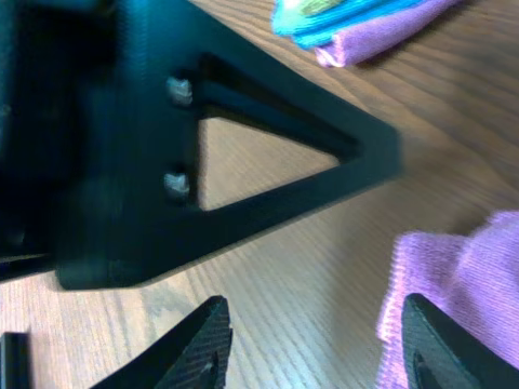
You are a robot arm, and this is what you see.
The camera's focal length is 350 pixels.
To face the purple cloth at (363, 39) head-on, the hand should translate 1 inch to the right and 3 inches up.
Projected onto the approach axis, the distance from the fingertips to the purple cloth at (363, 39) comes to 7 inches.
